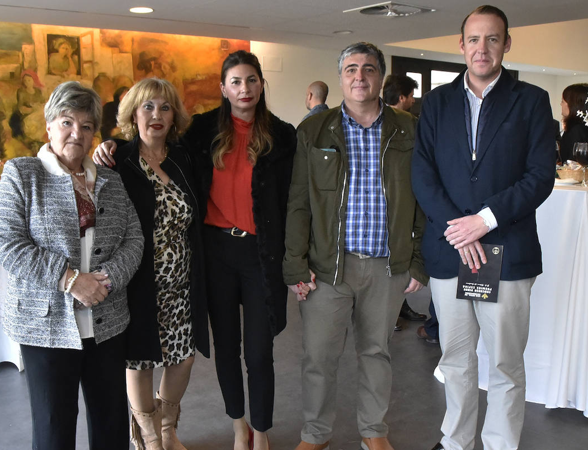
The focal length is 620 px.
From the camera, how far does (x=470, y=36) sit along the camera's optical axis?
2466 mm

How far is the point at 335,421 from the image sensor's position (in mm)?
3337

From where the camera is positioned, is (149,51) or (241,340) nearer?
(241,340)

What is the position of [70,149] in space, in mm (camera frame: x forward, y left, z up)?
(2296, 817, 274)

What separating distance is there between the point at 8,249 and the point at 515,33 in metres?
11.7

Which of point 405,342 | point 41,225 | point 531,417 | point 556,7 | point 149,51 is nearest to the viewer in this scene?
point 41,225

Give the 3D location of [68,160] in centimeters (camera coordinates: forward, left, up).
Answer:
(232, 83, 24)

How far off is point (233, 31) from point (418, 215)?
222 inches

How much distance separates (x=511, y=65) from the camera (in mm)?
13078

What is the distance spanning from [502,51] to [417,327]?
2899mm

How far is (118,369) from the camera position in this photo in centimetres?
244

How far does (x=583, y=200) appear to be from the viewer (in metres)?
3.31

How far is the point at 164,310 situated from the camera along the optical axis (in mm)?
2676

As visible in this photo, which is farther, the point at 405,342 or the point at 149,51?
the point at 149,51

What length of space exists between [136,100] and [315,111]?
3.16 meters

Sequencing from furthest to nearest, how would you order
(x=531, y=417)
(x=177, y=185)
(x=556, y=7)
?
1. (x=556, y=7)
2. (x=531, y=417)
3. (x=177, y=185)

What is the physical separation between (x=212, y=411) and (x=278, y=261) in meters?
1.27

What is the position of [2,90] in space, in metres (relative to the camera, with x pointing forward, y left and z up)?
(7.23, 3.33, 1.54)

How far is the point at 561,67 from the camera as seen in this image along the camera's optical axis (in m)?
13.9

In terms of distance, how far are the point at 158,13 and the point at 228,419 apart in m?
4.52

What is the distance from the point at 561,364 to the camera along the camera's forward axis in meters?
3.42

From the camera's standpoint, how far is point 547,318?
3488 millimetres

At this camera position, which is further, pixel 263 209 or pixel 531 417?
pixel 531 417
